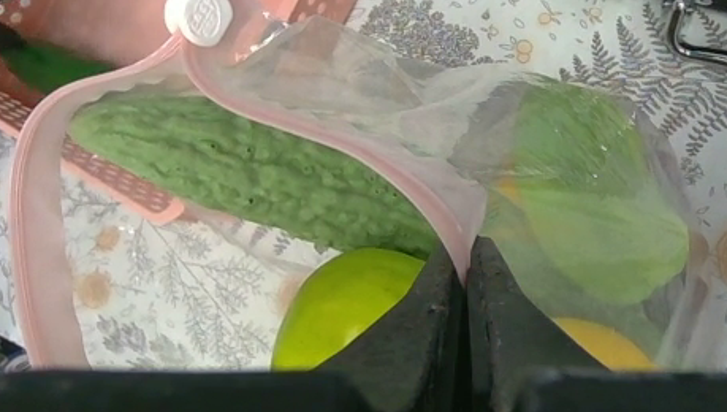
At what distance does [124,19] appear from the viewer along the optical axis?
0.586 meters

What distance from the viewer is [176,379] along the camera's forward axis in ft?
0.120

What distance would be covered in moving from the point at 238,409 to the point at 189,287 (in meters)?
0.504

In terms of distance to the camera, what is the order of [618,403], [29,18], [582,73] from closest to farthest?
1. [618,403]
2. [582,73]
3. [29,18]

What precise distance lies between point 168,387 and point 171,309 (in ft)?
1.672

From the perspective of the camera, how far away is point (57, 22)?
61.4cm

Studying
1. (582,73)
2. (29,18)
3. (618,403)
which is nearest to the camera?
(618,403)

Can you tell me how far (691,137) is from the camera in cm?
39.5

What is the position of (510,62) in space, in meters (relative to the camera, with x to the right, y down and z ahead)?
(0.100, -0.097, 0.450)

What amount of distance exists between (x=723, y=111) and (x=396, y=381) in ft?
1.276

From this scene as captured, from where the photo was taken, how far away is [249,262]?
0.506 m

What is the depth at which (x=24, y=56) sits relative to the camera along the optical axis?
56.6 cm

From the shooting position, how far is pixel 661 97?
1.332 ft

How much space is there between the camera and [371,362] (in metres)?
0.083

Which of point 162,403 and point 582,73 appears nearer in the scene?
point 162,403

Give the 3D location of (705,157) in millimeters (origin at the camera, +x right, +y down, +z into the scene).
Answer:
(208, -29, 390)

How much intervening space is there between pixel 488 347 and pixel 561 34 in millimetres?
393

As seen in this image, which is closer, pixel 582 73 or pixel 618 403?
pixel 618 403

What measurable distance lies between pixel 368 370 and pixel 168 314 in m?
0.472

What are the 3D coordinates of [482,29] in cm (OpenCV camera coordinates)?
(8.2, -12.2, 46.2)

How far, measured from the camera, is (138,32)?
57.8cm
